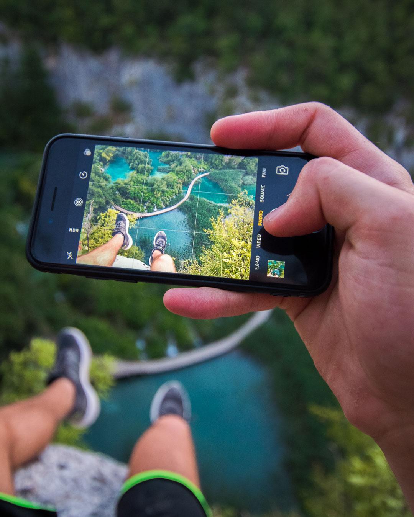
| the black smartphone real width | 6.4 centimeters |
| the black smartphone long side | 13.6 centimeters |
| the black smartphone distance to camera | 23.5 centimeters |
